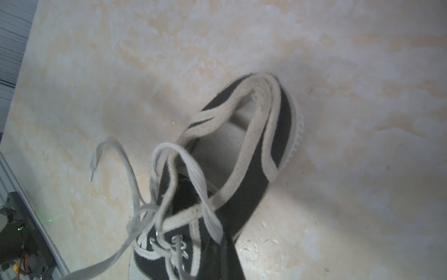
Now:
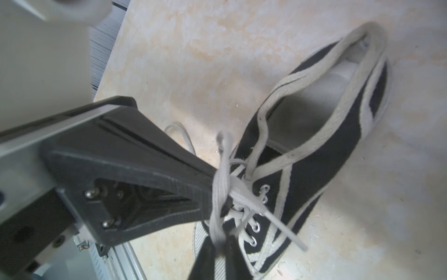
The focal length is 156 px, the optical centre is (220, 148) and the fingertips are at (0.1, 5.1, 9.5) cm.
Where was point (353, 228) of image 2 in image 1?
[278, 251]
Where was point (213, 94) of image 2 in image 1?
[148, 107]
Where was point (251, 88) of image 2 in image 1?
[186, 104]
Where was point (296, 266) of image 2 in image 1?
out of view
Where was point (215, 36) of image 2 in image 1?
[146, 39]
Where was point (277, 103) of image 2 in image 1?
[192, 144]
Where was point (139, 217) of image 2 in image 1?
out of view
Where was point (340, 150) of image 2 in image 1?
[249, 198]
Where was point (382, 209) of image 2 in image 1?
[301, 232]
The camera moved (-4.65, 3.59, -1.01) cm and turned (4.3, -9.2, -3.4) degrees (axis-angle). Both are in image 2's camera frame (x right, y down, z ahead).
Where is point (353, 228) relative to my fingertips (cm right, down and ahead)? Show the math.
Match in image 1: (278, 251)
Lens distortion: small
Without the rotation = (278, 251) rotated by (-4.3, 9.2, 3.4) degrees = (305, 282)
Shift in y = 282 - 228 = 54 px
Pixels from centre = 282 - 148 = 134 px
Depth = (focal length × move down - pixels from centre × move ahead) / shift = (156 × 3.59 - 134 × (-1.01)) / 54 = (560.04 - (-135.34)) / 54 = 695.38 / 54 = 12.9 cm
Right of the camera ≈ 11.0 cm
Down from the camera ≈ 6.1 cm
Offset = (right, down, depth) - fingertips = (11.0, 6.1, 12.9) - (0.1, 5.1, 9.5) = (10.9, 1.0, 3.4) cm
Is that point where the fingertips would close? no
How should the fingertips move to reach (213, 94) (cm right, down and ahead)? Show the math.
Match in image 1: (148, 107)
Lens distortion: small
Without the rotation = (148, 107) rotated by (-4.3, 9.2, 3.4) degrees = (179, 118)
Shift in x = 179 - 213 = -34 px
Pixels from centre = 179 - 220 = -41 px
Depth = (focal length × move right - pixels from centre × move ahead) / shift = (156 × (-4.65) - (-41) × (-1.01)) / (-34) = (-725.4 - 41.41) / (-34) = -766.81 / (-34) = 22.6 cm
Right of the camera ≈ -1.0 cm
Down from the camera ≈ -7.3 cm
Offset = (right, down, depth) - fingertips = (-1.0, -7.3, 22.6) - (0.1, 5.1, 9.5) = (-1.1, -12.4, 13.1) cm
Is that point where the fingertips would close? no
